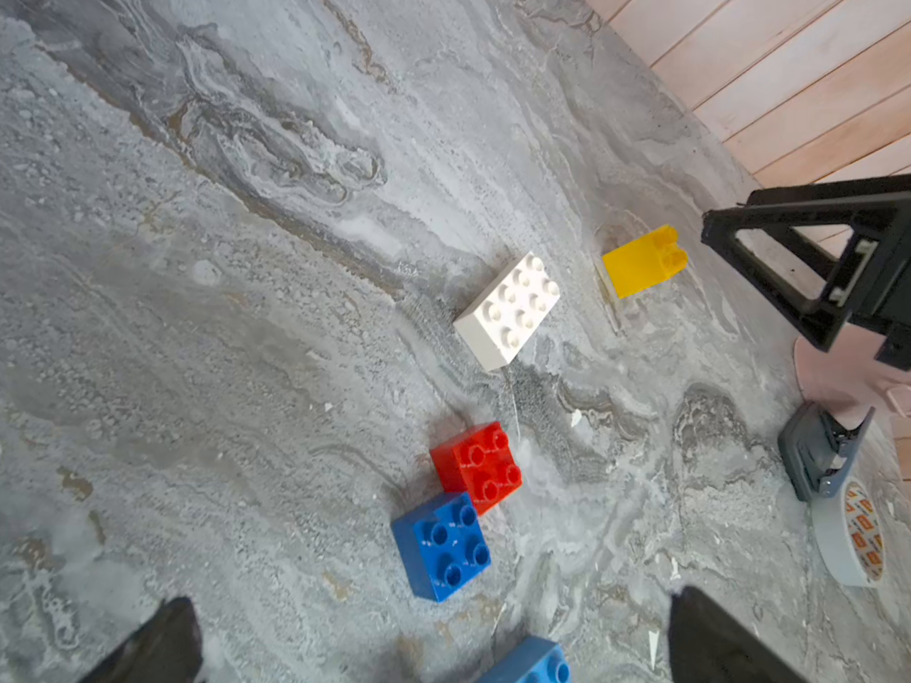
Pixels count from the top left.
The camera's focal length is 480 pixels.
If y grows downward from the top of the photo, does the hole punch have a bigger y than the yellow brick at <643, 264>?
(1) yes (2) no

(1)

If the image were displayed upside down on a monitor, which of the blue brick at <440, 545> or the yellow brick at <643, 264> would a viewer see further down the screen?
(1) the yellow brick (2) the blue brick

(1)

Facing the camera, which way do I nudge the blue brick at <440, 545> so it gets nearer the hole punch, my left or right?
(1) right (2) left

(2)

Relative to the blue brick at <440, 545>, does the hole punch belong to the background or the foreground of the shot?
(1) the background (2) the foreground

(1)

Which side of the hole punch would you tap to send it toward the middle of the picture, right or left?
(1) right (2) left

(1)

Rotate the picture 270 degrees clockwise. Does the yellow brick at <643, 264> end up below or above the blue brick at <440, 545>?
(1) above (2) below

(1)

